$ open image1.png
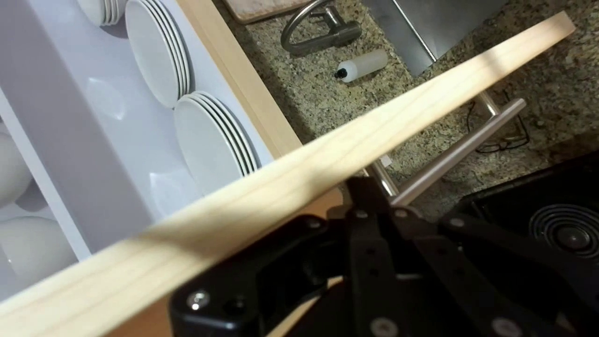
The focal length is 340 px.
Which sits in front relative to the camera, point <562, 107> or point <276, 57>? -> point <562, 107>
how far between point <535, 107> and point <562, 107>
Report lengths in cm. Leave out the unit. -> 5.5
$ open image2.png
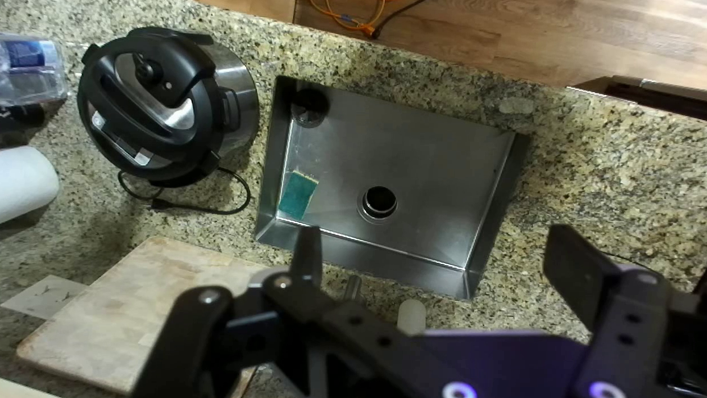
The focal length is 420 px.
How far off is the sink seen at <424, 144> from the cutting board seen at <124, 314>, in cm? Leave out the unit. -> 70.4
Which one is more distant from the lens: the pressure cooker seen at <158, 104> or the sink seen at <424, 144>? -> sink
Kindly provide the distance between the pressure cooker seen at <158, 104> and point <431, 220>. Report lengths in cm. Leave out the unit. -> 65.4
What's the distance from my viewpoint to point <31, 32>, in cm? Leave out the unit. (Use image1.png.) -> 75.6
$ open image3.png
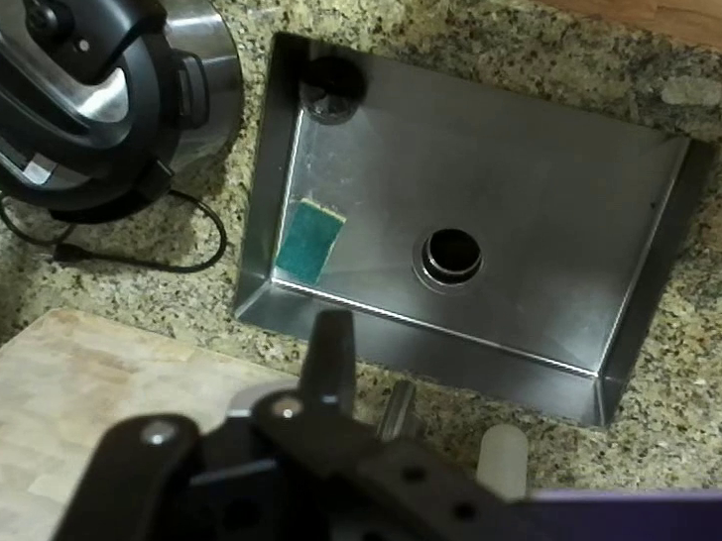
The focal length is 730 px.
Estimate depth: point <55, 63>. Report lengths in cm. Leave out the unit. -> 64.0
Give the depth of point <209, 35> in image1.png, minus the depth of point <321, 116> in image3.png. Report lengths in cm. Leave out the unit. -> -39.3
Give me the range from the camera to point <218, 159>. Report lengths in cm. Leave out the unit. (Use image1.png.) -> 62.2
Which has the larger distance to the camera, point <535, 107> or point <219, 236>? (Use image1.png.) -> point <535, 107>
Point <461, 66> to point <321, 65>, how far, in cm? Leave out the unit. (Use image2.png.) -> 26.1
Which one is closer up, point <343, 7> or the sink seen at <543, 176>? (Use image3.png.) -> point <343, 7>
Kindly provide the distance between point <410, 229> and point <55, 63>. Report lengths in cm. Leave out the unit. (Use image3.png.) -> 52.5
